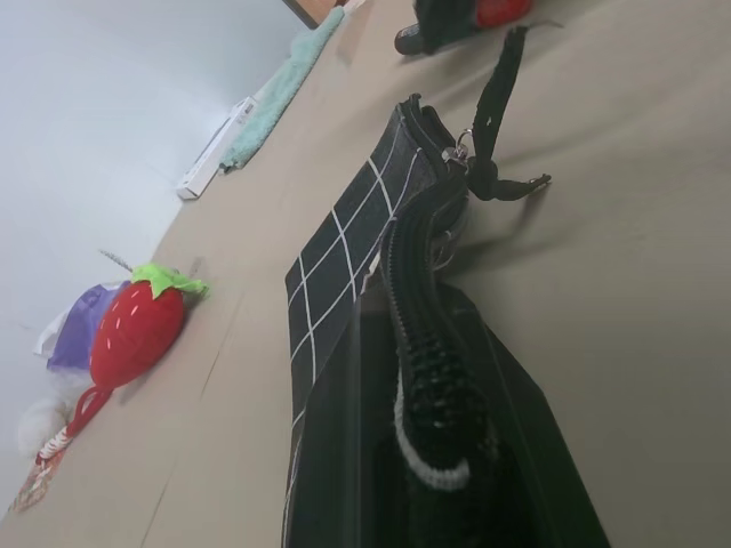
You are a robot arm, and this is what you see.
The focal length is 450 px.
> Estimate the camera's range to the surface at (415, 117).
around 170 mm
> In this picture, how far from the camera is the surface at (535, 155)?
around 169 mm
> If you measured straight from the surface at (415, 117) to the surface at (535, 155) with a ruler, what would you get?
around 48 mm
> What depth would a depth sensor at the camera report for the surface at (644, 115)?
around 143 mm
